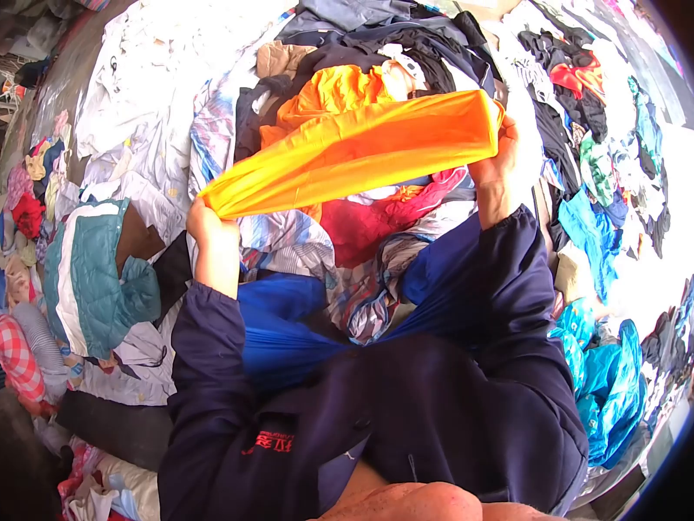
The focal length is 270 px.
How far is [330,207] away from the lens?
0.829 meters

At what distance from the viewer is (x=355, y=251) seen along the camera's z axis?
84.9 centimetres

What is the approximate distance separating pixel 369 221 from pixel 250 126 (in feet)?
1.588

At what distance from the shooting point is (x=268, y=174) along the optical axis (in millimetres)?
402

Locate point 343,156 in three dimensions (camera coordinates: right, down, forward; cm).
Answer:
(-0.3, -21.0, 51.1)

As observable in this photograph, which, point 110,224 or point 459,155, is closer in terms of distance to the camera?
point 459,155

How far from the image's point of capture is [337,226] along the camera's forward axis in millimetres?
833

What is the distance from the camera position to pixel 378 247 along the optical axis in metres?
0.829

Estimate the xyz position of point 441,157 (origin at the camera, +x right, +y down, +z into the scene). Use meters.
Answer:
(0.130, -0.135, 0.323)

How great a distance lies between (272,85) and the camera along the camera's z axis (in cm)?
72.2

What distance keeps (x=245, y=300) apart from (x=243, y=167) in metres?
0.298

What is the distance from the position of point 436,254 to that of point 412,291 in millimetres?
250

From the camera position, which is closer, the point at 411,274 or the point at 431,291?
the point at 431,291

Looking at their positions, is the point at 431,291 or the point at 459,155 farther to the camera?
the point at 431,291

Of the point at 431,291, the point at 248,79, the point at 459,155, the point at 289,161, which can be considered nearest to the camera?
the point at 459,155

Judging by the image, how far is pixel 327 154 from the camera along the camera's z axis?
20.33 inches

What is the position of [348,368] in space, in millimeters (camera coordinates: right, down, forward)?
(5, 154, 362)

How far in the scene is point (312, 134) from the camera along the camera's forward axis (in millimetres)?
379

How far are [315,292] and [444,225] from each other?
0.442 m

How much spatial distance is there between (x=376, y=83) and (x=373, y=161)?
1.327 feet

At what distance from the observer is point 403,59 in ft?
1.840

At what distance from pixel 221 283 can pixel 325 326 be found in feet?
1.709

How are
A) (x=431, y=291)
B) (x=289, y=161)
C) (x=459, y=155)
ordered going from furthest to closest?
(x=431, y=291) → (x=289, y=161) → (x=459, y=155)
